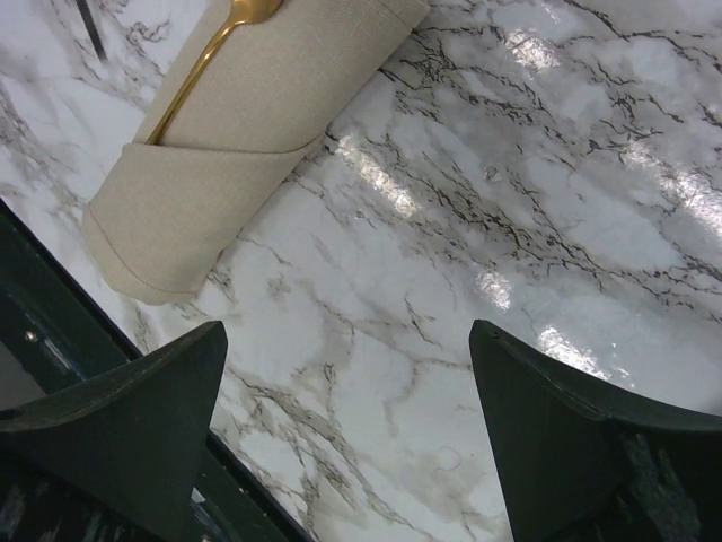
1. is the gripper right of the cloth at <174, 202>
yep
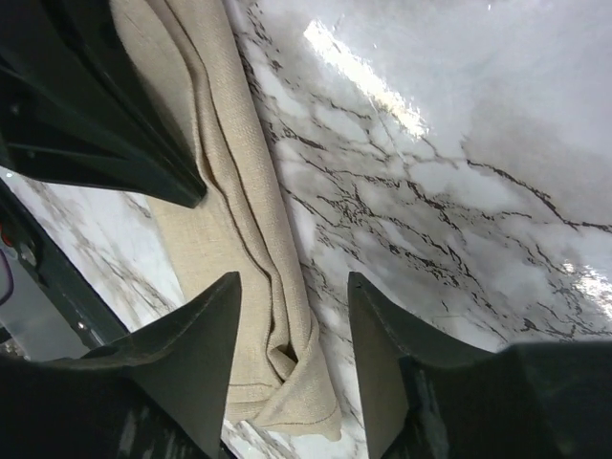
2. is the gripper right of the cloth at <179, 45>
yep
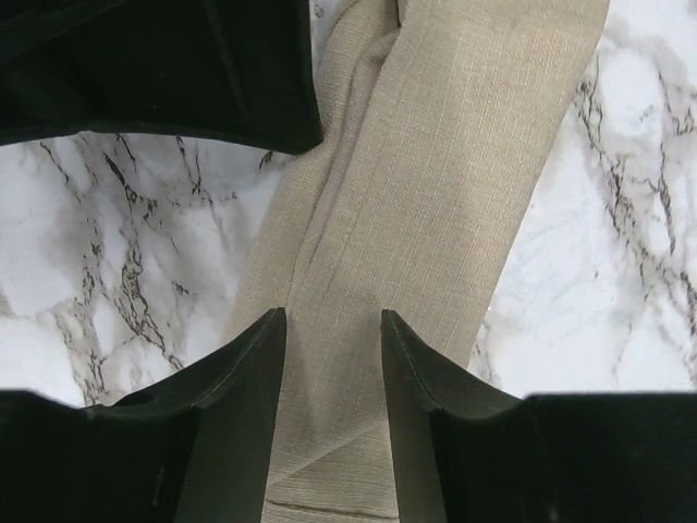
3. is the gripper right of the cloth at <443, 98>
nope
